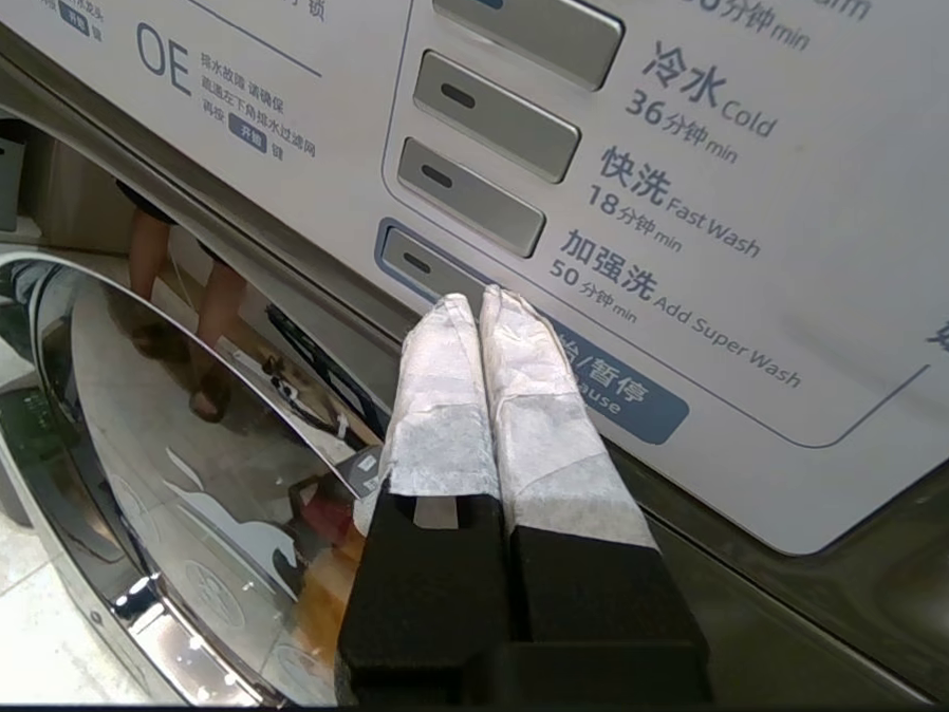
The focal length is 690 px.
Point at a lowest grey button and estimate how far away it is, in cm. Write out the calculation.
Location: (509, 221)
Endpoints: (400, 158), (538, 238)
Span in the image = sqrt((538 - 400)^2 + (238 - 158)^2) = 160 px
True span ≈ 2.9 cm
Distance = focal length * true span / span in the image = 690 * 2.9 / 160 = 12.5 cm
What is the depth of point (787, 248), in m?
0.096
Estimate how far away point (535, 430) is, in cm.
9.6
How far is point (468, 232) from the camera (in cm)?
12.7
